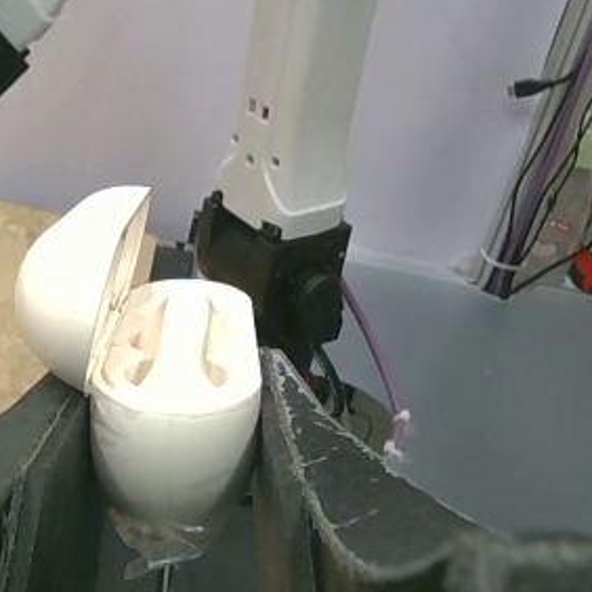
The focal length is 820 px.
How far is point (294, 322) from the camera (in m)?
0.479
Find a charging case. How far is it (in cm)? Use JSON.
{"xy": [162, 353], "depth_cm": 11.8}
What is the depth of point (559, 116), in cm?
73.6
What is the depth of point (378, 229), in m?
0.813
